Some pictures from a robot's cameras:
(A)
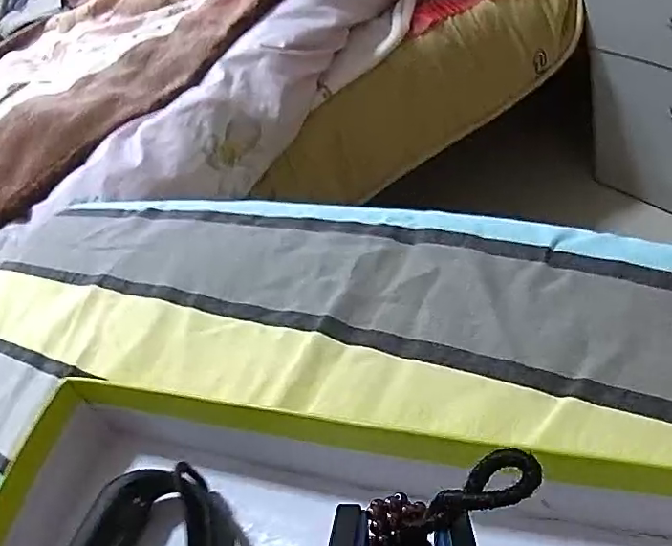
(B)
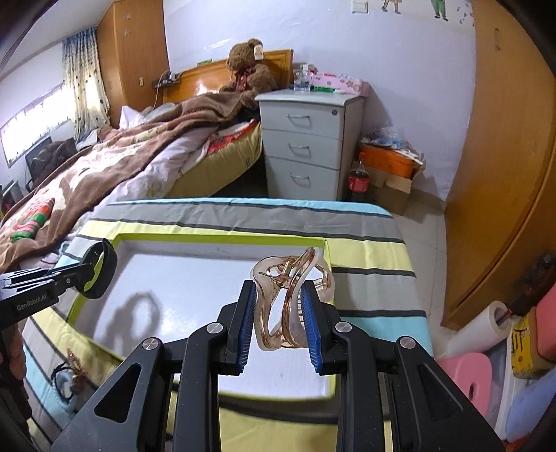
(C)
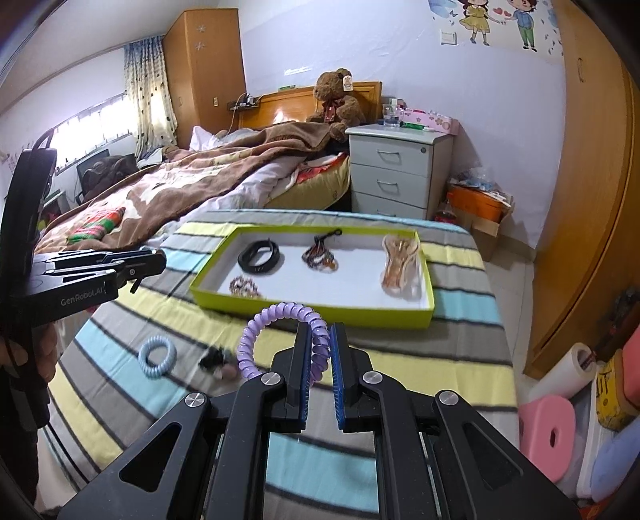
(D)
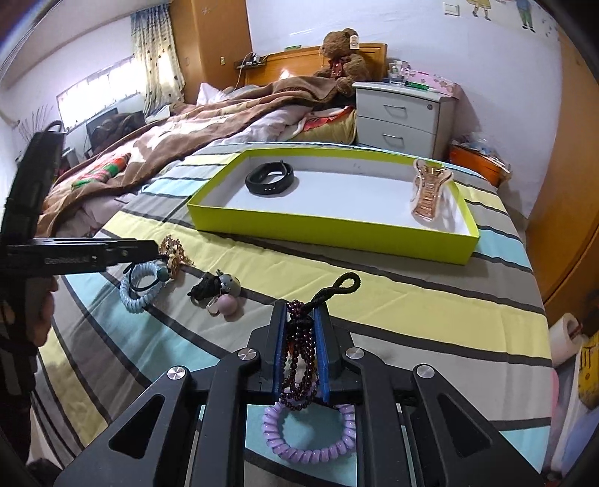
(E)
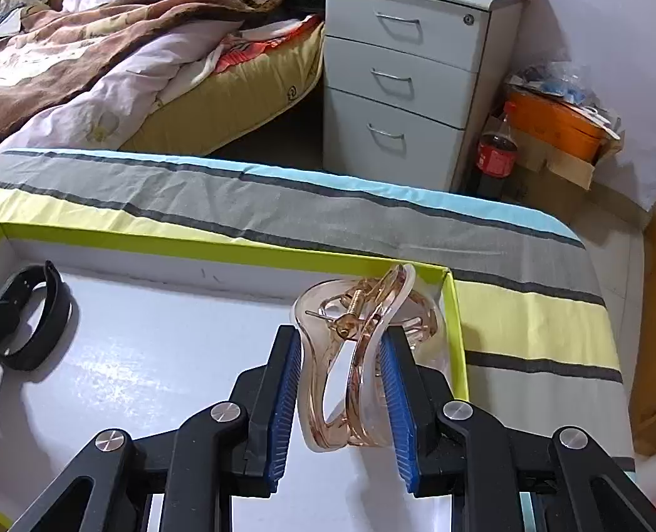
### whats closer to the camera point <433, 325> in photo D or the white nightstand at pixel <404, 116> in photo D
Point <433, 325> in photo D

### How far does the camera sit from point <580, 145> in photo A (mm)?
1046 millimeters

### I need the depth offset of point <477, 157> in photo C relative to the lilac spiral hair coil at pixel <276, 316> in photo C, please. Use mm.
867 millimeters

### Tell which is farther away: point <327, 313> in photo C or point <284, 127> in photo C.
Point <284, 127> in photo C

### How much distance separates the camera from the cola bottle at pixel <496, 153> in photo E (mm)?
852 millimeters

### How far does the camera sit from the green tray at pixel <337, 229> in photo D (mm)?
179 millimeters

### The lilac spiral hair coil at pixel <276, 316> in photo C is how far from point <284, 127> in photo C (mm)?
1253 millimeters

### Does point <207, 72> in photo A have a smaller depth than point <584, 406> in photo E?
No

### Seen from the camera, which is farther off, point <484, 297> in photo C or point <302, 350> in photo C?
Point <484, 297> in photo C

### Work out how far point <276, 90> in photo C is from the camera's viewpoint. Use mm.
1635 millimeters

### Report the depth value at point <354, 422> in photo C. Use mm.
65 millimeters

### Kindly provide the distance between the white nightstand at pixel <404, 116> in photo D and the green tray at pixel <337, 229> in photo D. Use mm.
888 millimeters

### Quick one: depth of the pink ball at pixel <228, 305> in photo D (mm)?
155 millimeters

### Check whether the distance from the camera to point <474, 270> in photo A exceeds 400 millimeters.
No

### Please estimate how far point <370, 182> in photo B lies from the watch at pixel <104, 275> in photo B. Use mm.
1081 millimeters

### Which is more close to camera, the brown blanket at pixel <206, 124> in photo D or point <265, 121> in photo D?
Point <265, 121> in photo D

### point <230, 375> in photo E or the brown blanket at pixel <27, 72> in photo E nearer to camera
Point <230, 375> in photo E

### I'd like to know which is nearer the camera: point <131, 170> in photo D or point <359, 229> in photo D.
Point <359, 229> in photo D

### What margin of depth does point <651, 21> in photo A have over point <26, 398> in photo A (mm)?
446 millimeters

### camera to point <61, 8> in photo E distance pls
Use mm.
1498 millimeters

